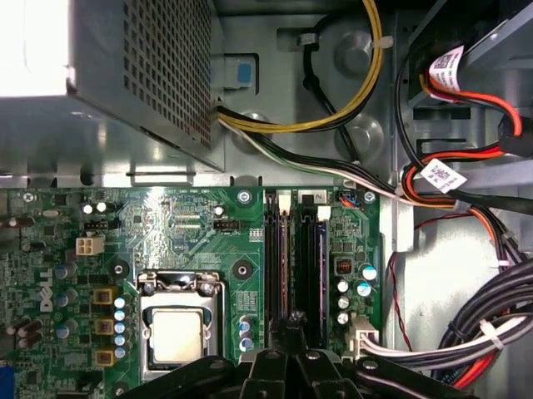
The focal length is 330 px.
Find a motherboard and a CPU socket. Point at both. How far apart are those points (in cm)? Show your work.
Motherboard: at (128, 284), depth ≈ 19.8 cm
CPU socket: at (181, 303), depth ≈ 19.1 cm
Offset in the image plane ≈ 3.5 cm
Depth offset = 19.8 - 19.1 = 0.7 cm
Straight-line distance = √(offset in the image plane² + depth offset²) = √(3.5² + 0.7²) = 3.6 cm
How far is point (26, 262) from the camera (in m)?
0.201
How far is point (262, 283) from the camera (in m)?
0.193
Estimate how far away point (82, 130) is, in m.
0.083
